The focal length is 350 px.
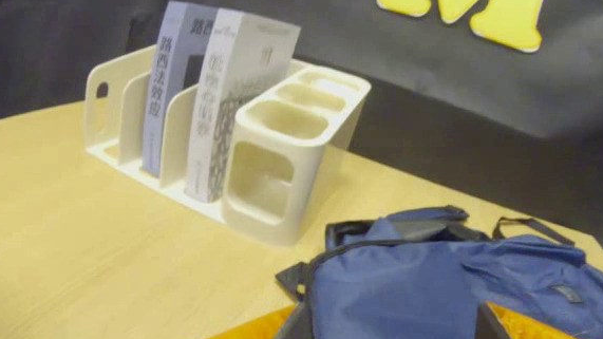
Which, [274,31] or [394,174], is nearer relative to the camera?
[274,31]

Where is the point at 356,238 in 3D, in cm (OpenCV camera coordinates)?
(5.8, 8.4, 36.8)

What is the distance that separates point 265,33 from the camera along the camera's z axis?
40.5 cm

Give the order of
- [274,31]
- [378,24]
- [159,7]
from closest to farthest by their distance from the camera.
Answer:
[274,31] → [378,24] → [159,7]

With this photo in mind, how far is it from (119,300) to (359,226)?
0.27m

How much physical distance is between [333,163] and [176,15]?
11.48 inches

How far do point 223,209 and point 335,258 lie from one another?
0.520 feet

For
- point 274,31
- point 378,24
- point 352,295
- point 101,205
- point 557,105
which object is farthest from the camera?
point 378,24

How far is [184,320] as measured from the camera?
25.6cm

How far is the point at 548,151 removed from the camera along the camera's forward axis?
1.853 ft

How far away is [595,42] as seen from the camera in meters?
0.46

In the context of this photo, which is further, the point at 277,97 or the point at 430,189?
the point at 430,189

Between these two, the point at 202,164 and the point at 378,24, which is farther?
the point at 378,24

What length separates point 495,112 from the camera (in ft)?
1.95

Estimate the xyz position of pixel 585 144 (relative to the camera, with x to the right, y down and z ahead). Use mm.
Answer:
(556, -69, 521)

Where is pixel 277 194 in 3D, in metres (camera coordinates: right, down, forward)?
(-0.026, 0.030, 0.373)

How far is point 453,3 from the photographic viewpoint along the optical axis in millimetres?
590

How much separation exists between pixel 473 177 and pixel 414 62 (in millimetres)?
301

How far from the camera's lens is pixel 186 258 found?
0.34 m

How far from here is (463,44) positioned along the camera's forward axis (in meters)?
0.60

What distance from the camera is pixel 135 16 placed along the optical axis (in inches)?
36.68

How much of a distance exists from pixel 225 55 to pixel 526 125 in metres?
0.56

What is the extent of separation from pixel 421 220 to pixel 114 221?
375 millimetres
